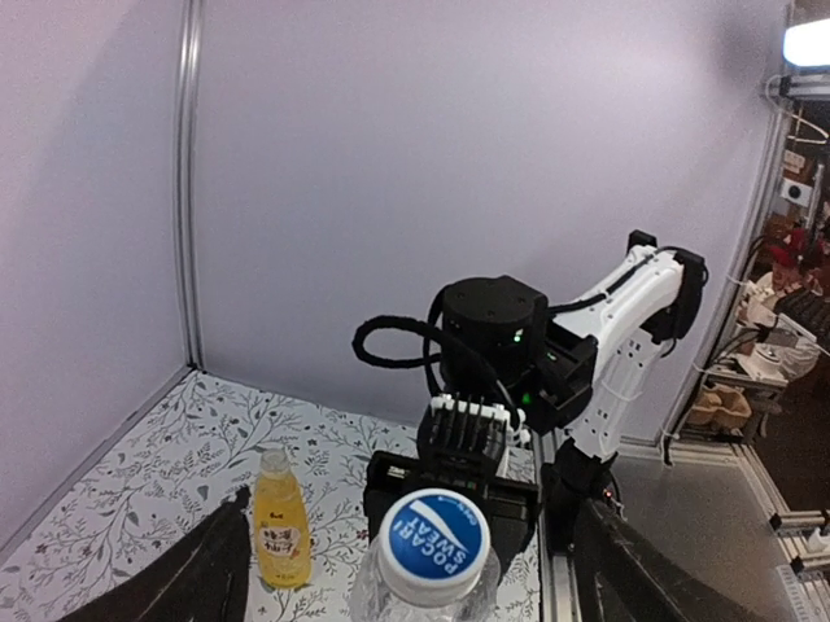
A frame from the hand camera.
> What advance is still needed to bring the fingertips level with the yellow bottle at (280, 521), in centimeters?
Still 21.0 centimeters.
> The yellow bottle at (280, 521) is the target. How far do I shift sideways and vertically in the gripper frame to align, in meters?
It's 0.136 meters to the left and 0.291 meters down.
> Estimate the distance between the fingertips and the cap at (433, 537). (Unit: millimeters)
Something like 14 millimeters.
